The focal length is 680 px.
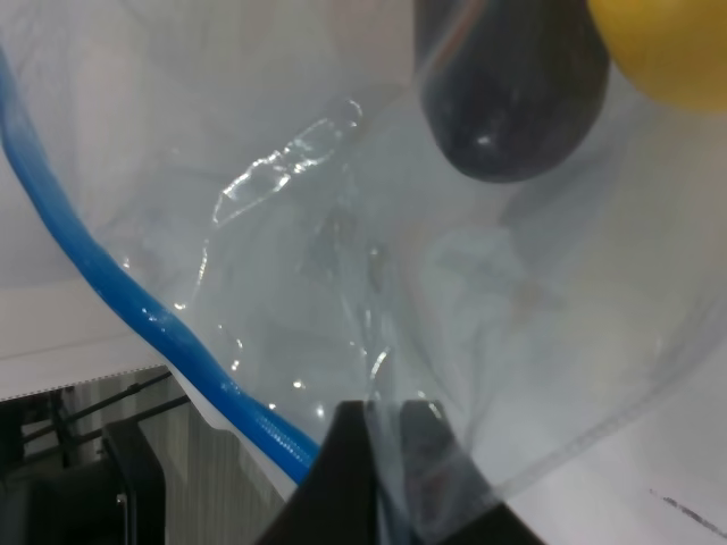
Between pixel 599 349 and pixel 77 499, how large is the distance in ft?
0.590

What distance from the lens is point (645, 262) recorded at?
0.691 ft

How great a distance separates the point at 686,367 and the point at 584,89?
0.090 metres

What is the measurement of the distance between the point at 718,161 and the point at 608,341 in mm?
66

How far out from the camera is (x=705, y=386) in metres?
0.209

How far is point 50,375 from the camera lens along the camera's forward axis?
1.365 metres

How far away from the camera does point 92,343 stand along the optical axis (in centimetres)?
139.3

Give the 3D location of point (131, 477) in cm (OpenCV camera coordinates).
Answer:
(-3.6, 3.2, 10.9)

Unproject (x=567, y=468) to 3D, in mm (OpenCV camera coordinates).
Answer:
(78, 73, 261)

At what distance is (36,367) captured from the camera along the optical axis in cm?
134.9

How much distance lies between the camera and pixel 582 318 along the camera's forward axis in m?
0.230

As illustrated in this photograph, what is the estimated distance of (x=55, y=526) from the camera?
3.38 inches

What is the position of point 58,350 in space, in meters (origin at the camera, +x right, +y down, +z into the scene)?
(-0.596, 0.146, 1.362)

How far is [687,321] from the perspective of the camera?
0.206m

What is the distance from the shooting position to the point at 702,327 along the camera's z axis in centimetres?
20.3
